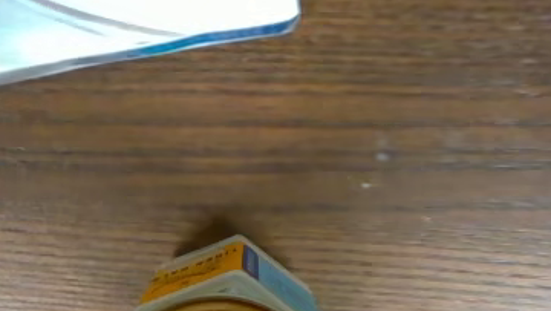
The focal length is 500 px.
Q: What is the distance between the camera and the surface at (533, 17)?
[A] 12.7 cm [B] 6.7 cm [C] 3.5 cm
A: A
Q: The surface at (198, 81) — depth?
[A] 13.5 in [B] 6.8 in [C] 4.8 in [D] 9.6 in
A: C
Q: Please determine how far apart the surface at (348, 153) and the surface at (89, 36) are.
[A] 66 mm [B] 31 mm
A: A
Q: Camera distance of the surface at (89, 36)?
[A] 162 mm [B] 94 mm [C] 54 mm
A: B
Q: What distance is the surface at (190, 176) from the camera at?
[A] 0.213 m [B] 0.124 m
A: B
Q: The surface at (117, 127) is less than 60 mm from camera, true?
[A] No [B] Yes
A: A
